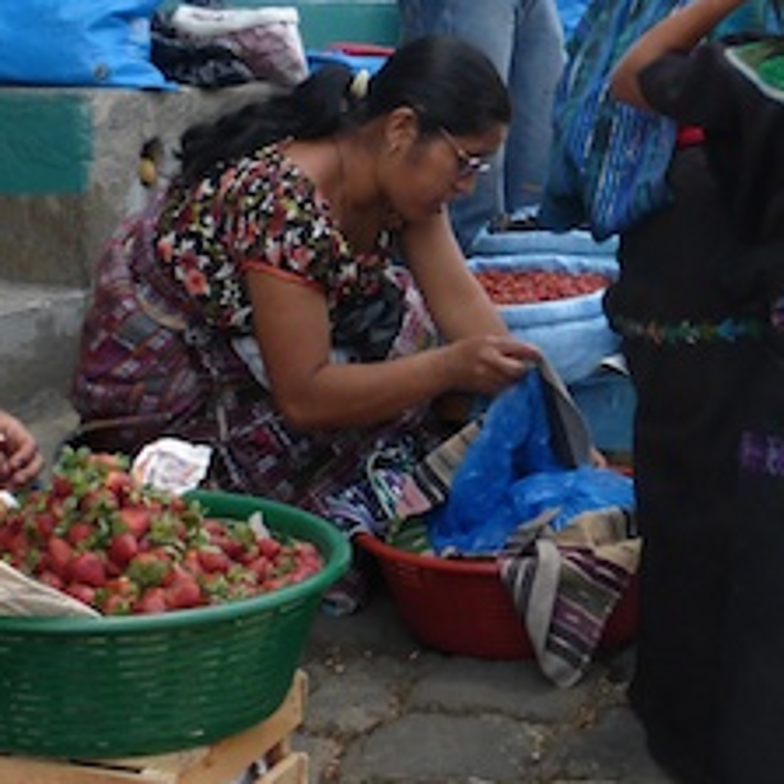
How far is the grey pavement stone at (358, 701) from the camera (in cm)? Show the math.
Opposite edges: (306, 701), (397, 701)
Actual span ≈ 16.2 cm
Apparent span = 397 − 306 = 91 px
Focal length ≈ 2260 px
Depth = focal length × actual span ÷ apparent span = 2260 × 16.2 ÷ 91 = 402.3 cm
